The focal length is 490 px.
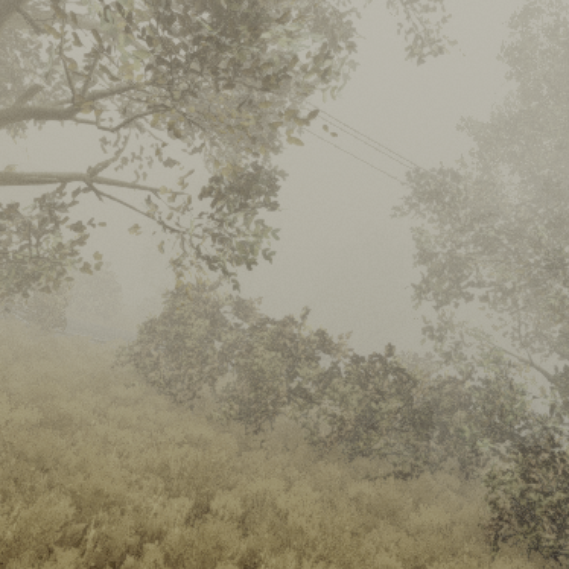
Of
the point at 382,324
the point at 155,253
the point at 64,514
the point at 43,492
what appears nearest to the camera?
the point at 64,514

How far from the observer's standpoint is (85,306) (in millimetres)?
34114

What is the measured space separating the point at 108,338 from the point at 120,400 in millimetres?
11520

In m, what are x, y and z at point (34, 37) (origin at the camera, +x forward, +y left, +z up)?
(11.18, 5.68, 5.73)

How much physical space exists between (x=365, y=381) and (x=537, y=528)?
4.78 metres

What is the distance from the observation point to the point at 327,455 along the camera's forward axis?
465 inches

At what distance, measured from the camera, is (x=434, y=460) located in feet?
44.6

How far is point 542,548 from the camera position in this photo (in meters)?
9.54

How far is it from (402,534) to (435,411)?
7.42 meters

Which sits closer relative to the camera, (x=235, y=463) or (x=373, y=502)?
(x=373, y=502)

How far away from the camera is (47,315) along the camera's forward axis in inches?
773

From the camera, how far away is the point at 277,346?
1340cm

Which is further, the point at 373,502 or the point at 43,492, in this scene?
the point at 373,502

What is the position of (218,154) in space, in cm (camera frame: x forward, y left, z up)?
(1093, 144, 299)

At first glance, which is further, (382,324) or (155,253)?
(382,324)

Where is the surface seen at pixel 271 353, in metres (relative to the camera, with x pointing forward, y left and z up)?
(12.40, 0.23, -1.61)

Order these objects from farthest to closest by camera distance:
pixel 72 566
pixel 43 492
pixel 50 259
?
pixel 50 259
pixel 43 492
pixel 72 566

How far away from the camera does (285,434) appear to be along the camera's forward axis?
42.8 ft

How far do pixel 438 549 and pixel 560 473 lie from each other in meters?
2.69

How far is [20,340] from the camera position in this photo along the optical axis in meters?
16.6

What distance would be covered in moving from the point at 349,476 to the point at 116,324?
25.6 metres
